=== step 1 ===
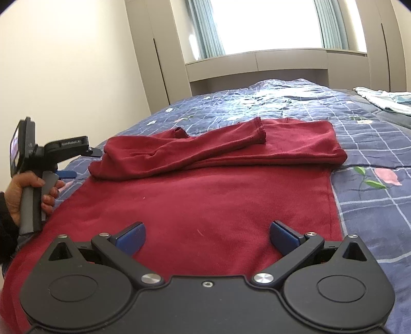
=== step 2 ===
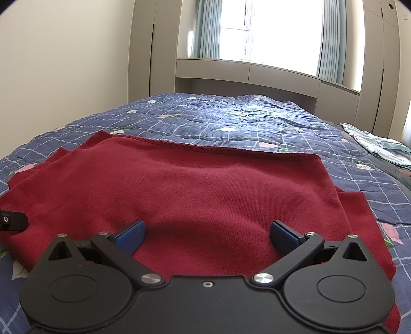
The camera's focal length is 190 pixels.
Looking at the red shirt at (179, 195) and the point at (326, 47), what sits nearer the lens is the red shirt at (179, 195).
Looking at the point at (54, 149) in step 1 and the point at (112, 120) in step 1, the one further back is the point at (112, 120) in step 1.
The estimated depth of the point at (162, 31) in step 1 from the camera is 1.49 m.
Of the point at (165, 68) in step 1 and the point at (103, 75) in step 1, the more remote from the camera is the point at (165, 68) in step 1.
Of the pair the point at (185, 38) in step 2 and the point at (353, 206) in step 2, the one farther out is the point at (185, 38) in step 2.
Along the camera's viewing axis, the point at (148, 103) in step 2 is 0.82 m out.
